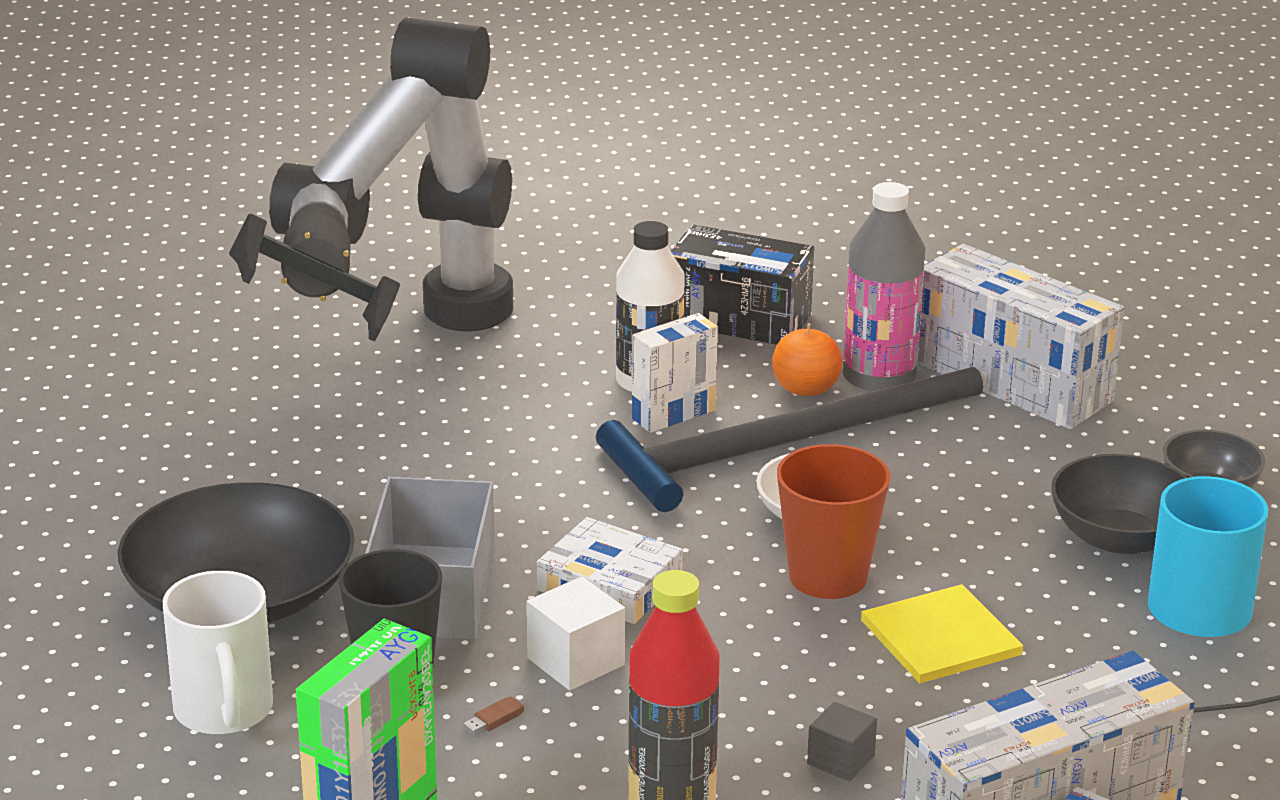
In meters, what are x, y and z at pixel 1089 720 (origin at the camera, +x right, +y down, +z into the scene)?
(0.296, 0.211, 1.760)

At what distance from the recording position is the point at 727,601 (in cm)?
205.5

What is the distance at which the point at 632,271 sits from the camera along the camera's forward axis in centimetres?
227.9

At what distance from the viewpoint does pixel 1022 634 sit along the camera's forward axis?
6.631 ft

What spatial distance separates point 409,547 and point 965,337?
53.9 cm

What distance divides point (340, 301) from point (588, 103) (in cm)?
50.0

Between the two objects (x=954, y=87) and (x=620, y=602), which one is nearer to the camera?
(x=620, y=602)

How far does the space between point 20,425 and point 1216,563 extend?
1000 mm

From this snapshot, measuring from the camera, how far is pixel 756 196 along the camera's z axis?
266.4cm

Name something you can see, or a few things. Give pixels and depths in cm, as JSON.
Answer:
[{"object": "mug", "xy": [218, 651], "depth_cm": 186.0}]

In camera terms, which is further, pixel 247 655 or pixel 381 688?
pixel 247 655

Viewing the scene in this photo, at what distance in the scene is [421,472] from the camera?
7.258 feet

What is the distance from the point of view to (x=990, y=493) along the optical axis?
219.2 centimetres

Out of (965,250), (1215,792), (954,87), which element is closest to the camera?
(1215,792)

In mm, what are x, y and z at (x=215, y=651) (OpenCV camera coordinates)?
(-297, 176, 1871)

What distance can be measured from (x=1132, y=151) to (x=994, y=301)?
21.57 inches

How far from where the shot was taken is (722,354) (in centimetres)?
238.8

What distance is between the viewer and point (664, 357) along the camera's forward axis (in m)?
2.240
